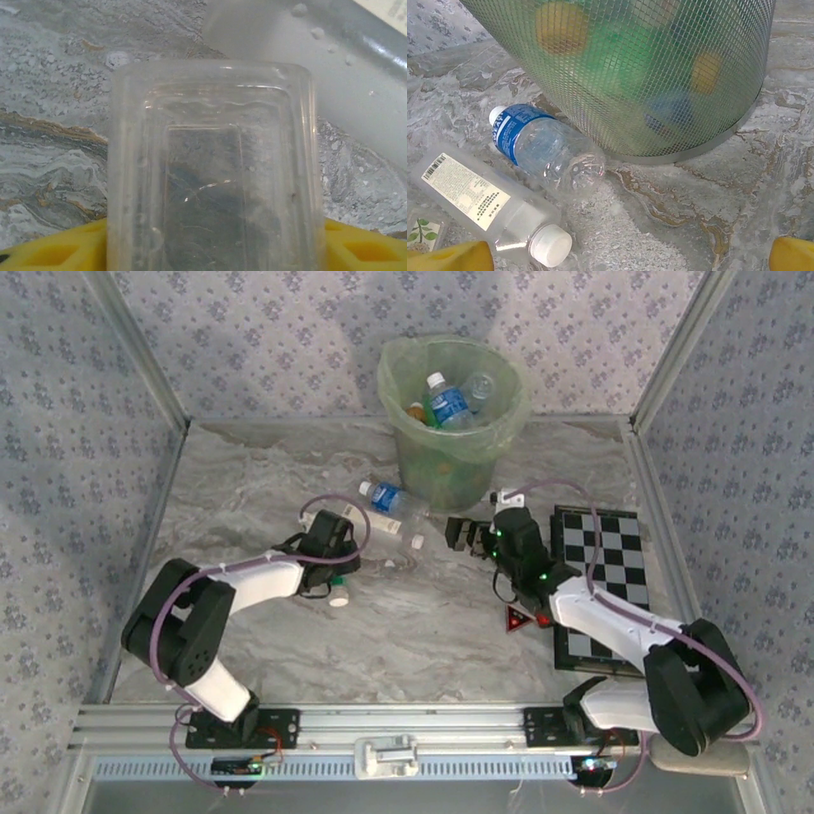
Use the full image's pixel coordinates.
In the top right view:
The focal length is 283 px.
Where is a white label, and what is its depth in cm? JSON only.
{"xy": [482, 197], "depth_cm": 24.5}
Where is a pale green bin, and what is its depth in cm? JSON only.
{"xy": [650, 60], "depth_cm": 16.5}
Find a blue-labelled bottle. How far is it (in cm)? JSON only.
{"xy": [542, 142], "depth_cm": 25.8}
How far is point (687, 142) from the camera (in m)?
0.245
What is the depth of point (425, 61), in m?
0.592
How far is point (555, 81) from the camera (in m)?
0.196
